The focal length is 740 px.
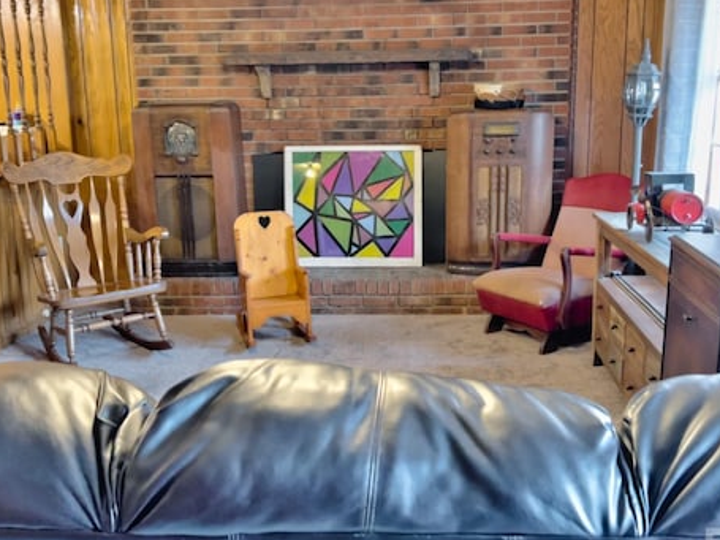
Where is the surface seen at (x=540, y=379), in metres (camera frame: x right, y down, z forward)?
(0.80, 0.48, 3.29)

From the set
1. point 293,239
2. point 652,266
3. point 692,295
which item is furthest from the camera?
point 293,239

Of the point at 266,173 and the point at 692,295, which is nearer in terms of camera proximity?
the point at 692,295

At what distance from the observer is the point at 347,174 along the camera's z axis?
177 inches

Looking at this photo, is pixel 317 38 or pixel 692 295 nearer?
pixel 692 295

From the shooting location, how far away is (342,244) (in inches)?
178

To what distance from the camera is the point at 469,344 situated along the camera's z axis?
3.78m

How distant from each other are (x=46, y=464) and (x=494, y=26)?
13.3 ft

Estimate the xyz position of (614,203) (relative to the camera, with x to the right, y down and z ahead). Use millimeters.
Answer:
(1384, -362, 4000)

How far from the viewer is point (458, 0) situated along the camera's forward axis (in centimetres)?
428

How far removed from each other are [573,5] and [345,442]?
410cm

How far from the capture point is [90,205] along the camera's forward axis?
159 inches

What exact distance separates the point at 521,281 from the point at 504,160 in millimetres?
809

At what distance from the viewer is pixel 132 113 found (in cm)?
426

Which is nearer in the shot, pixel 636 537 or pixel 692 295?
pixel 636 537

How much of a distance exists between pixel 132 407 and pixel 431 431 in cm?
33

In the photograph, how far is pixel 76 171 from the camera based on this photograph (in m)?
3.81

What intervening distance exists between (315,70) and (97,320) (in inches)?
75.3

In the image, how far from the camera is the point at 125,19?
4447 mm

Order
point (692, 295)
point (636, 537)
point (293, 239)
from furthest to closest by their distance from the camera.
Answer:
point (293, 239)
point (692, 295)
point (636, 537)

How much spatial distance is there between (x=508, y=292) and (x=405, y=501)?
2991 mm

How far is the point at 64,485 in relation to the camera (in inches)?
29.9

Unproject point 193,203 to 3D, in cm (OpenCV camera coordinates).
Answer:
(-98, -39, 433)
